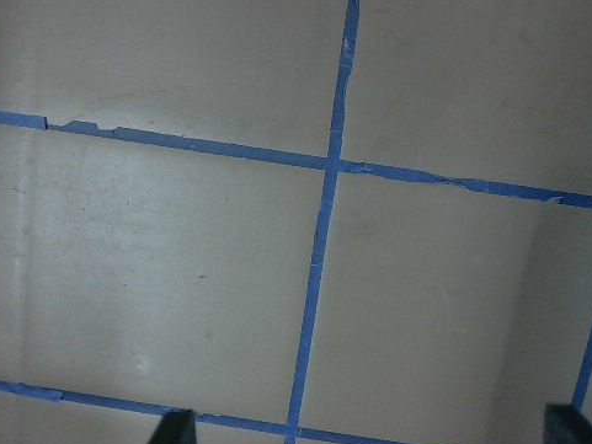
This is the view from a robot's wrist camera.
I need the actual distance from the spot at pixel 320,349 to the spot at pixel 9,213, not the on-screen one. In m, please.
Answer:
~0.285m.
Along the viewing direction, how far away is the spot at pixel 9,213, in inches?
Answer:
~19.3in.
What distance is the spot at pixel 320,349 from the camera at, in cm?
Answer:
~49.0cm.
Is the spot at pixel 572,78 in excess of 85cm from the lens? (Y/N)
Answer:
N.
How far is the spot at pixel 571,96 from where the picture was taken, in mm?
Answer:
~426mm.
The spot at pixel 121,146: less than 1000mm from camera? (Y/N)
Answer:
Y.
